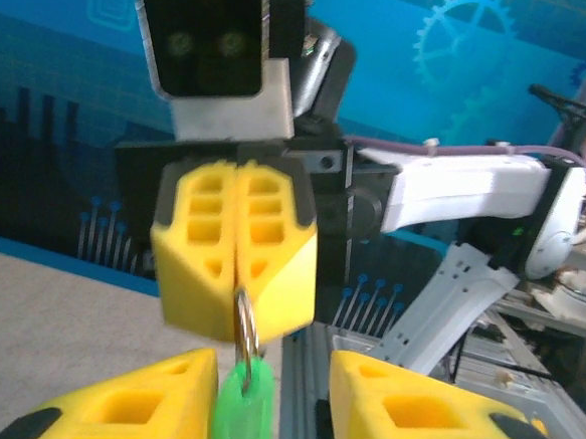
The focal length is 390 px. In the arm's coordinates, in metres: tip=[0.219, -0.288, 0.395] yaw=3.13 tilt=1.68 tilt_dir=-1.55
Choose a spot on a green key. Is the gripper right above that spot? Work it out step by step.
Green key: at (242, 414)
Where the gripper would land: (268, 381)
Error right in the picture ≈ -0.005 m
Error up in the picture ≈ -0.005 m
Picture right, in the arm's axes = (cos(yaw), sin(yaw)) = (cos(3.13), sin(3.13)) = (-1.000, 0.012)
Picture up, in the arm's axes = (-sin(yaw), cos(yaw)) = (-0.012, -1.000)
Move = error right × picture right + error up × picture up = -0.005 × (-1.000, 0.012) + (-0.005) × (-0.012, -1.000) = (0.005, 0.005) m
Goal = tip + move = (0.219, -0.288) + (0.005, 0.005) = (0.224, -0.283) m
Length of the move = √(0.005² + 0.005²) = 0.007 m
Lined up (within 0.02 m)? 0.007 < 0.02, so yes
